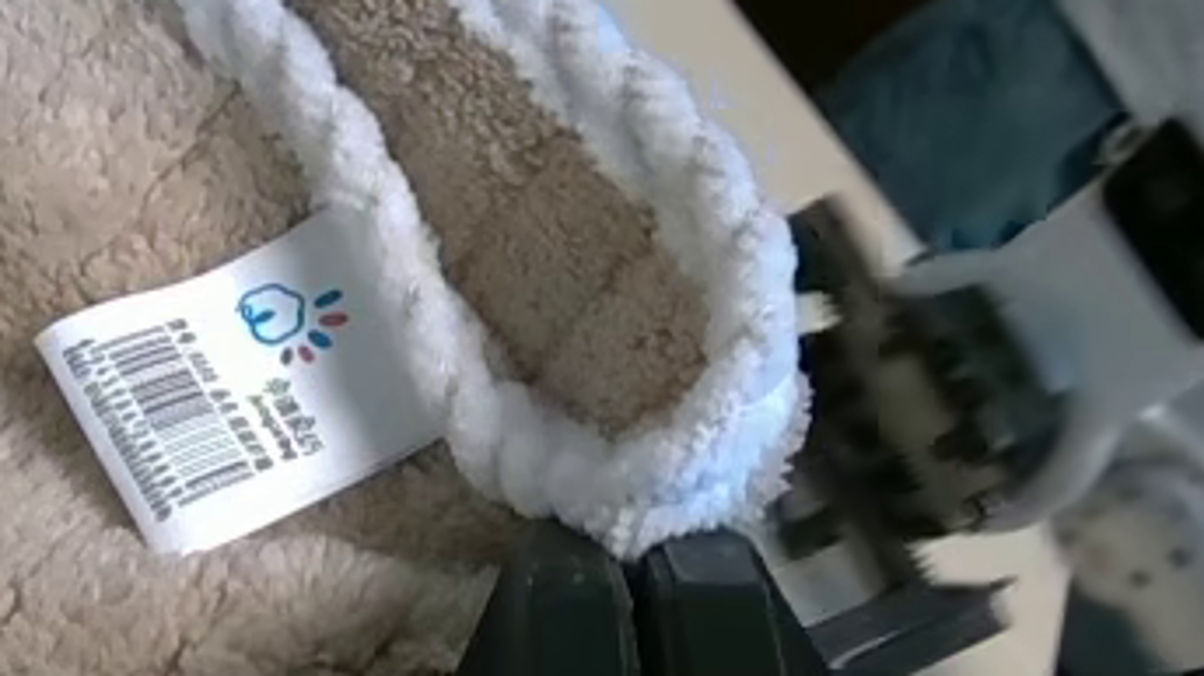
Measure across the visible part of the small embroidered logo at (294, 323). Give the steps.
Real span ≈ 1.3 cm
Opposite edges: (246, 323), (344, 323)
Span in the image = 344 − 246 = 98 px
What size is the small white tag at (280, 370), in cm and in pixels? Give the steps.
Real span ≈ 4.0 cm
Opposite edges: (96, 453), (387, 322)
Span in the image = √((387 − 96)² + (453 − 322)²) = 319 px
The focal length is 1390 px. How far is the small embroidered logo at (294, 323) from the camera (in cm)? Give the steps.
Depth = focal length × real span ÷ span in the image = 1390 × 1.3 ÷ 98 = 18.4 cm
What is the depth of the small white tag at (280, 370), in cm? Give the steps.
Depth = focal length × real span ÷ span in the image = 1390 × 4.0 ÷ 319 = 17.4 cm
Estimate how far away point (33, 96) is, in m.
0.176
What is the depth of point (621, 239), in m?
0.166
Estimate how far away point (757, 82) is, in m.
0.681
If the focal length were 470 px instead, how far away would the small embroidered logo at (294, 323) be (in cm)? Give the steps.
Depth = focal length × real span ÷ span in the image = 470 × 1.3 ÷ 98 = 6.2 cm
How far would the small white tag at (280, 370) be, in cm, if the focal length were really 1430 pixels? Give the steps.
Depth = focal length × real span ÷ span in the image = 1430 × 4.0 ÷ 319 = 17.9 cm
